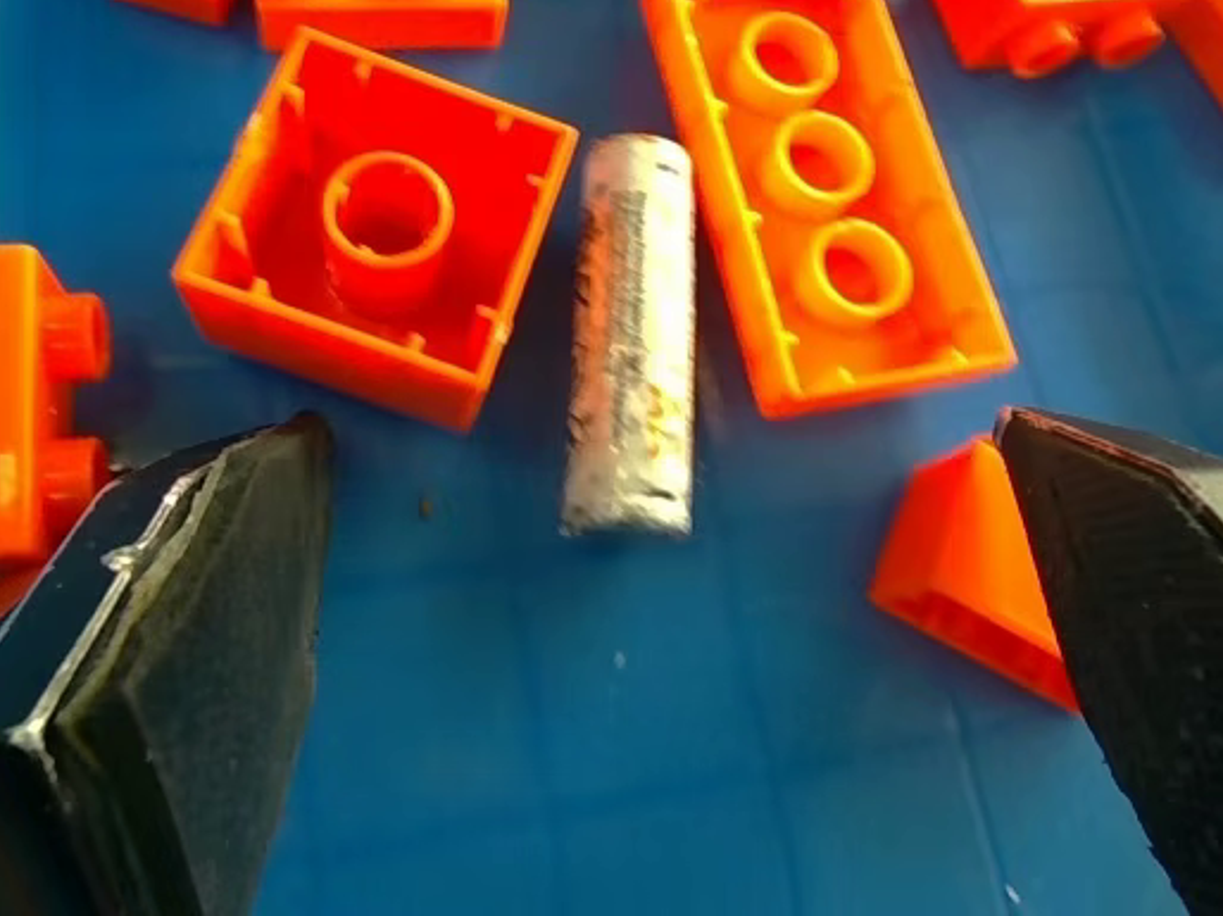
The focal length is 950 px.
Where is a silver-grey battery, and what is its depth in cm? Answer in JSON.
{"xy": [631, 350], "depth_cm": 10.3}
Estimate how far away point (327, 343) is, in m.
0.097
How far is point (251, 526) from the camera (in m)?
0.074
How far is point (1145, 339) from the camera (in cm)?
13.2
